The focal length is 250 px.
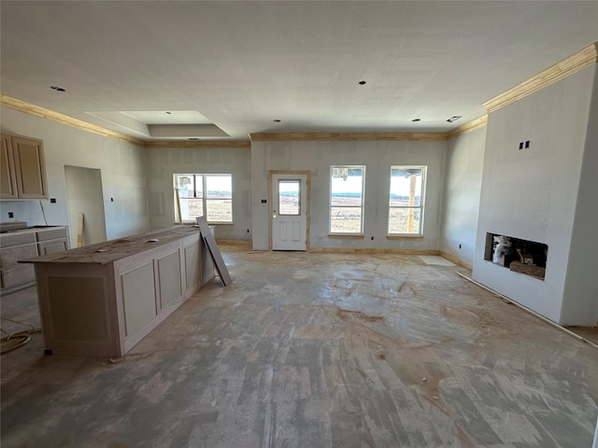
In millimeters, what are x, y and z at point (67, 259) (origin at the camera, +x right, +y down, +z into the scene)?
(-2042, 318, 2223)

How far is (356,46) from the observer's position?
2.53 metres

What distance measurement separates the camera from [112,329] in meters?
2.30

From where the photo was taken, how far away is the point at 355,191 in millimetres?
6551

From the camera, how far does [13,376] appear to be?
2082 mm

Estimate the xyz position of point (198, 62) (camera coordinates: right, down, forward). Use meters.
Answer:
(-1.14, -1.83, 2.85)

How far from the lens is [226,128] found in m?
5.85

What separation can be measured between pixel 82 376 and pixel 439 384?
2.93 m

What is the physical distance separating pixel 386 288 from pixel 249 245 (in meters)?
4.53

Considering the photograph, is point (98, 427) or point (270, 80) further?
point (270, 80)

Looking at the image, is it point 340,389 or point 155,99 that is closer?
point 340,389

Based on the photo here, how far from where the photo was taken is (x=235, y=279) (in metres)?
4.54

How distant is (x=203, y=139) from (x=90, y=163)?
8.92 feet

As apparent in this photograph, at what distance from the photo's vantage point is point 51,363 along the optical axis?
226 centimetres

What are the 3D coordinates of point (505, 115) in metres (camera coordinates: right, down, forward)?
(3.06, -1.61, 3.73)

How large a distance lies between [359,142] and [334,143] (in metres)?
0.61

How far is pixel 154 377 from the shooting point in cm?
209

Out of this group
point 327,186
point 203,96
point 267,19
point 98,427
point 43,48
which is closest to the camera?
point 98,427

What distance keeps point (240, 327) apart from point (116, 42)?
10.6 ft

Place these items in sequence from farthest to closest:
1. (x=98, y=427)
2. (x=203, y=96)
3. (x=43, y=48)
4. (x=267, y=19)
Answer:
(x=203, y=96), (x=43, y=48), (x=267, y=19), (x=98, y=427)

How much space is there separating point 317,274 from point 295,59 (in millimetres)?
3491

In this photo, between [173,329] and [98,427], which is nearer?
[98,427]

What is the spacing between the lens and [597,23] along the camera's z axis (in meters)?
2.19
